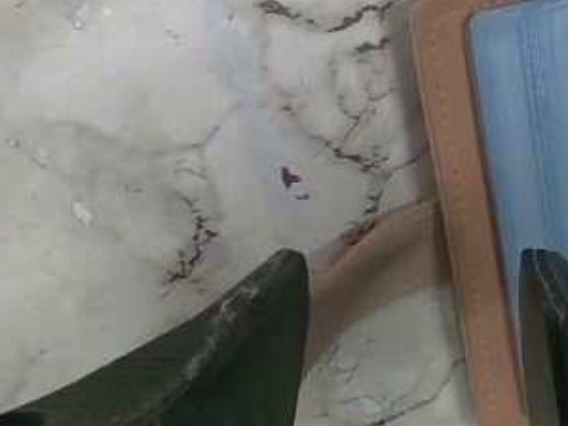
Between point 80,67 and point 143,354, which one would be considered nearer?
point 143,354

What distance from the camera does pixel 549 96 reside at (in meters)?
0.161

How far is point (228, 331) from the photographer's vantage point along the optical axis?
105 mm

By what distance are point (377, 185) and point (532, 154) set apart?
0.033 m

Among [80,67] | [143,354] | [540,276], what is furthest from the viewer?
[80,67]

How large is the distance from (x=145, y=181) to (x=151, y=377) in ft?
0.253

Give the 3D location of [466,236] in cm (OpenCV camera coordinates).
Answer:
(3.9, 0.5, 17.2)

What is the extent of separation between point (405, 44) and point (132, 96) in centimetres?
5.3

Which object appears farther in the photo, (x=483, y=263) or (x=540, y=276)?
(x=483, y=263)

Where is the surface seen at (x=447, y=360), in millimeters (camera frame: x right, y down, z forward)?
(38, 34, 188)

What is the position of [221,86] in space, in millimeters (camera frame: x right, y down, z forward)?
(-11, -24, 161)

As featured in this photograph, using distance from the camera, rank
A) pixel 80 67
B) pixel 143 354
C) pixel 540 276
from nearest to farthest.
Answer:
pixel 143 354 < pixel 540 276 < pixel 80 67

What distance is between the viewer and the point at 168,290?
0.567ft

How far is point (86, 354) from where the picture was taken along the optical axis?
175mm

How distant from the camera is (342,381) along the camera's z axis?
18.5cm

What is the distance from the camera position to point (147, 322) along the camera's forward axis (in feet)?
0.571

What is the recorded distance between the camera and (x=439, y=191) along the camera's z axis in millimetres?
170

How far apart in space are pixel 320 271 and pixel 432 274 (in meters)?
0.025

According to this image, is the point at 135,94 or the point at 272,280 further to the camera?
the point at 135,94

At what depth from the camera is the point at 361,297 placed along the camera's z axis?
0.179 metres

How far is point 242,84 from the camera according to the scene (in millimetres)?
162

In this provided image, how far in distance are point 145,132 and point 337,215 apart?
41 millimetres

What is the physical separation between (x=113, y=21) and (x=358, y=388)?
0.092 metres
